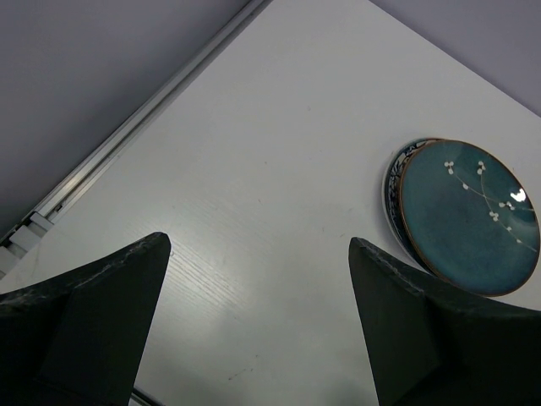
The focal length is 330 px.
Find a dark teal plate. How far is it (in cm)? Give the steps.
Position in the image: (470, 220)
Opposite edges: (431, 143), (506, 292)
Apparent size = √((506 − 431)² + (292 − 143)²) = 167 px
Physical size ≈ 21.1 cm
Distance from the camera = focal length × physical size ÷ apparent size = 330 × 21.1 ÷ 167 = 41.7 cm
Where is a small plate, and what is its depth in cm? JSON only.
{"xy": [393, 173], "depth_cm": 44.2}
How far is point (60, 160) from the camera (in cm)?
39.3
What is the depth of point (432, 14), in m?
0.571
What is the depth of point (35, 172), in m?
0.370
